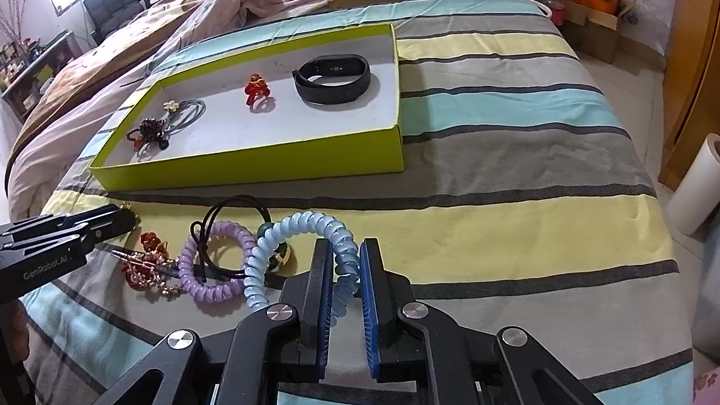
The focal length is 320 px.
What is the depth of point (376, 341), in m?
0.068
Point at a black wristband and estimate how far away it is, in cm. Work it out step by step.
Location: (326, 66)
Opposite edges: (294, 82), (370, 77)
Size in pixels = sqrt((370 - 294)^2 + (82 - 77)^2) = 76 px
True size: about 6.3 cm
Depth = focal length * true size / size in pixels = 320 * 6.3 / 76 = 26.5 cm
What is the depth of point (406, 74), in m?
0.261
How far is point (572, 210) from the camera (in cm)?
13.9
